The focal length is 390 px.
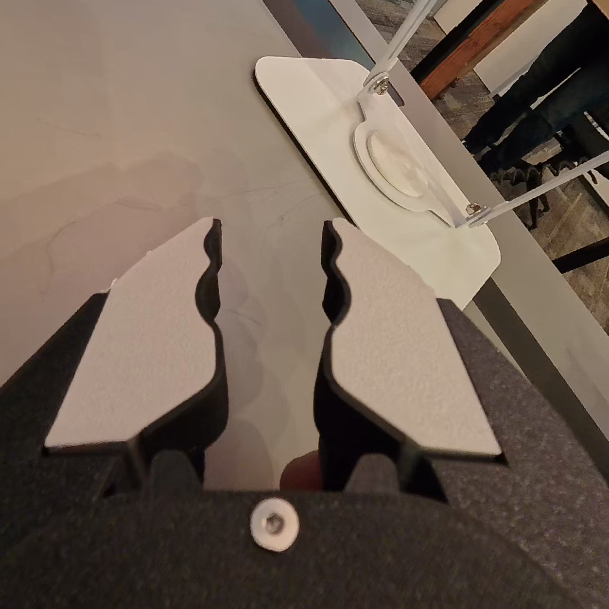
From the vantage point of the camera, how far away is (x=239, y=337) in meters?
0.174

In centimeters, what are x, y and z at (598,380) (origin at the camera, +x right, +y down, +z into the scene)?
(24.8, 5.9, 37.1)

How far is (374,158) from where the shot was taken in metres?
0.282

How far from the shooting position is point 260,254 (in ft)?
0.649

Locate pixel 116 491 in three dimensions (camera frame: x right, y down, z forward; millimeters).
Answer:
(-29, 28, 62)

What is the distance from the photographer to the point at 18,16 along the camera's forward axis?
0.161 metres

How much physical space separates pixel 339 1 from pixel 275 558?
511 millimetres

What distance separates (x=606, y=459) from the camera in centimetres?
32.3

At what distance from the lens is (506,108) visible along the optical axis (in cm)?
204.4

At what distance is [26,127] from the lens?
146 millimetres

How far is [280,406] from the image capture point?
6.85 inches

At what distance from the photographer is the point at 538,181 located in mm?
2389

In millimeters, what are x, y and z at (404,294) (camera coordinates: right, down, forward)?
(23, -4, 96)
